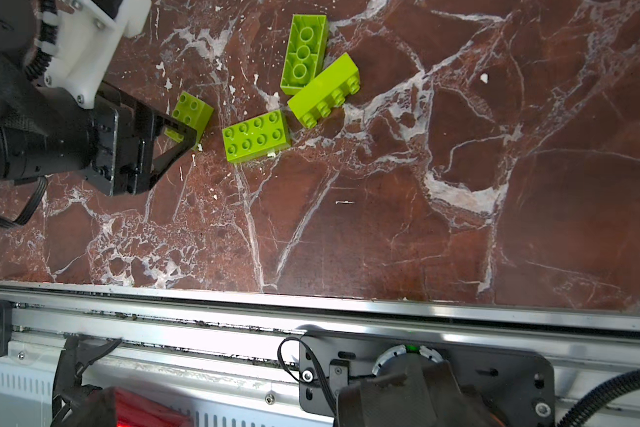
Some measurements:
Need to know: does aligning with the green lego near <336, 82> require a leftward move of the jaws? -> nope
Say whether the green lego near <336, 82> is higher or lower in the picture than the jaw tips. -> higher
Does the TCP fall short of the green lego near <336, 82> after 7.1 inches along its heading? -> yep
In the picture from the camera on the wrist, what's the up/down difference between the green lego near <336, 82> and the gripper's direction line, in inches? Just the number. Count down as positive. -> -2.2
